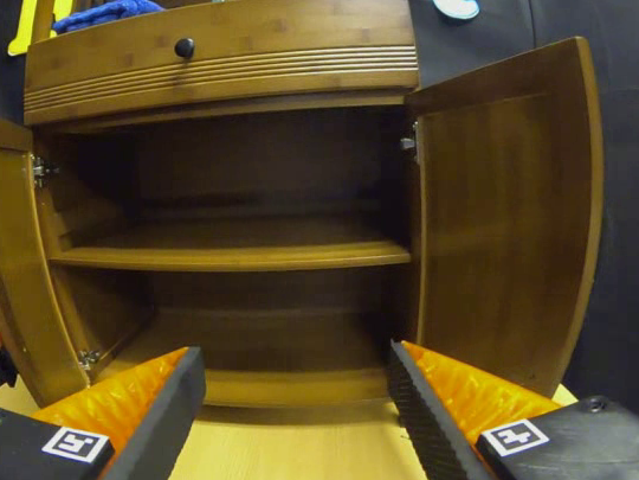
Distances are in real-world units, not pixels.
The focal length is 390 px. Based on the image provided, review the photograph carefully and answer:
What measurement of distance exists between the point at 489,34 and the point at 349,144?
0.649 metres

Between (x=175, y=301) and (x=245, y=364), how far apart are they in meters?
0.307

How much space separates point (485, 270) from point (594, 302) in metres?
0.937

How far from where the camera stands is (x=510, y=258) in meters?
0.274

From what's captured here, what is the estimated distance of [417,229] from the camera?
0.469 meters

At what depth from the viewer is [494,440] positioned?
0.075m

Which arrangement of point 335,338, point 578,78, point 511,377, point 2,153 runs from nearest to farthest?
1. point 578,78
2. point 511,377
3. point 2,153
4. point 335,338

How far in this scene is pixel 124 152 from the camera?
0.741 m

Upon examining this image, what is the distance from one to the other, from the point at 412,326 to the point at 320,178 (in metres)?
0.462

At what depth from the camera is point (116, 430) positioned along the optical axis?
89 millimetres

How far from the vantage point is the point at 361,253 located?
20.18 inches

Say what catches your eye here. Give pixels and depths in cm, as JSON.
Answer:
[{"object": "brown wooden double-door shoe cabinet", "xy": [226, 242], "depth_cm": 60.1}]

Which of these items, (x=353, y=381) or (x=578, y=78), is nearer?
(x=578, y=78)

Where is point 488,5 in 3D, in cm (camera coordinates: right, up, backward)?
(56.2, 80.1, -89.3)

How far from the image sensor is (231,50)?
401mm

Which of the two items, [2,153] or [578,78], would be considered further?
[2,153]

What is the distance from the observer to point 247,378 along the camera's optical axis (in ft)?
2.191

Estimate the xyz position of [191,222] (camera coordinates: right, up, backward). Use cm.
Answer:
(-27.3, 3.8, -77.5)
